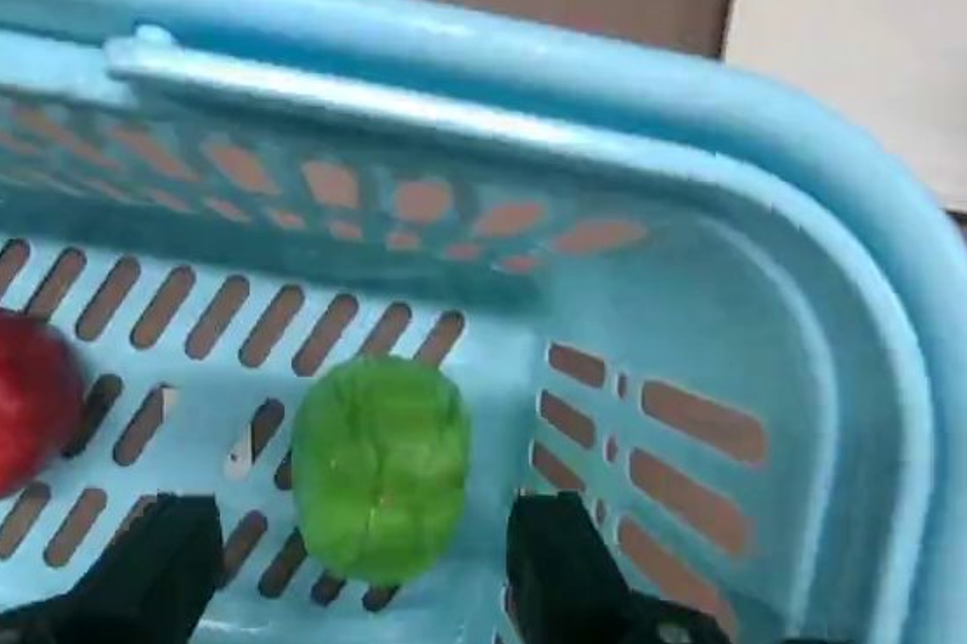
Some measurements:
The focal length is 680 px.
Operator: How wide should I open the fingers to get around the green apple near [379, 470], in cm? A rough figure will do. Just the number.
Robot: 6
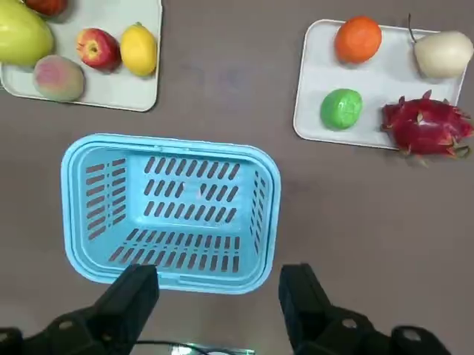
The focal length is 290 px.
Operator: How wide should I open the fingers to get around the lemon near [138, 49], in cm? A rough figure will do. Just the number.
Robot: 6
